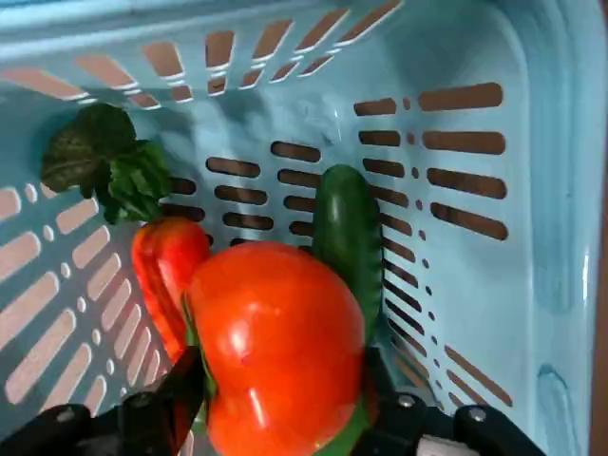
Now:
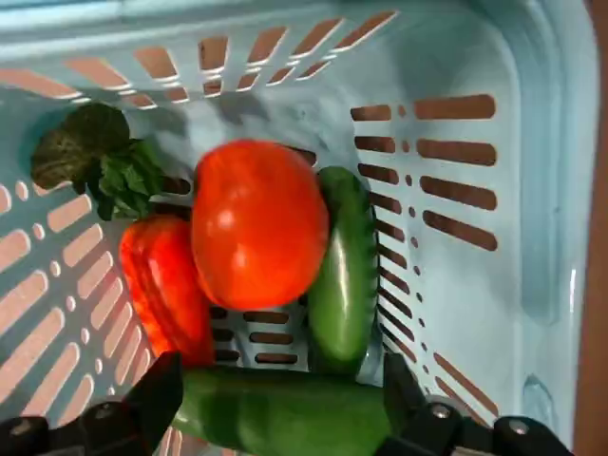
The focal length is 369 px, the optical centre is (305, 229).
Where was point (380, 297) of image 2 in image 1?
[387, 292]
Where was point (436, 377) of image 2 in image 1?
[447, 370]
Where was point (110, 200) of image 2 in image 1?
[116, 204]
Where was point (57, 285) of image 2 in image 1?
[68, 287]
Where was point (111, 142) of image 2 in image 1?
[117, 143]
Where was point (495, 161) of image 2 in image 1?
[504, 150]
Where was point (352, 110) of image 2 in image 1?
[356, 105]
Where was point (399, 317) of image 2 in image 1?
[408, 311]
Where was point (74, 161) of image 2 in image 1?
[84, 163]
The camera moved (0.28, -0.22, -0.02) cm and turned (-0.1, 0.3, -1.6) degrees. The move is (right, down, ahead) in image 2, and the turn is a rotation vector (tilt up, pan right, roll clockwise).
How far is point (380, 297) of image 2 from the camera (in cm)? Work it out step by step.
Same point in image 1: (387, 292)
Lens distortion: small
Corrected for the turn = (387, 292) rotated by (0.1, -0.3, 1.6) degrees = (383, 294)
Disparity in x = 383 - 380 = 3 px, too small to triangulate
Depth by eye ≈ 25.5 cm
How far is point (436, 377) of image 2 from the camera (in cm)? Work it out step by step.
Same point in image 1: (447, 370)
Lens distortion: small
Corrected for the turn = (447, 370) rotated by (0.1, -0.3, 1.6) degrees = (441, 373)
Disparity in x = 441 - 436 = 5 px, too small to triangulate
Depth by eye ≈ 21.0 cm
